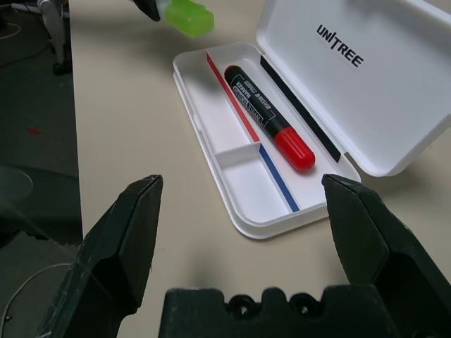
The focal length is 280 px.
Q: How wide is the marker, so I know how far to open the claw? (Unit: cm) Just the number.
A: 1.8
Q: From where this photo was taken, how far away is the marker? (Unit: cm) Just the number.
A: 19.6
